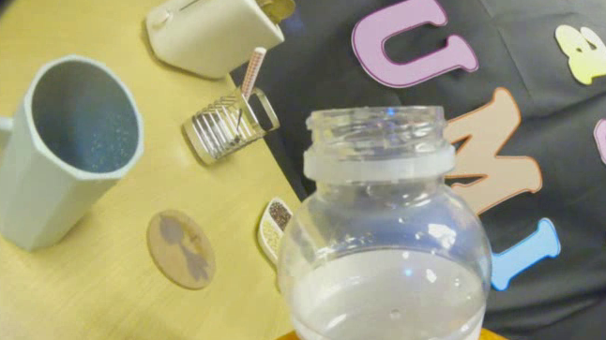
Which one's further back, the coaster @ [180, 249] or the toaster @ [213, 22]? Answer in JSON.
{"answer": "toaster"}
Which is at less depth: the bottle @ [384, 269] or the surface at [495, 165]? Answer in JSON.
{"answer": "bottle @ [384, 269]"}
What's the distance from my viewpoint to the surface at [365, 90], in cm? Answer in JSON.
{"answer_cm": 75}
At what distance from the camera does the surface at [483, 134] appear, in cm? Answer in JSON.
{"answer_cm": 70}
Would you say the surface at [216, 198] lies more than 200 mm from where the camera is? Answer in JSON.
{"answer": true}
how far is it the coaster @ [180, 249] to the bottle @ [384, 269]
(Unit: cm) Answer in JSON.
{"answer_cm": 23}
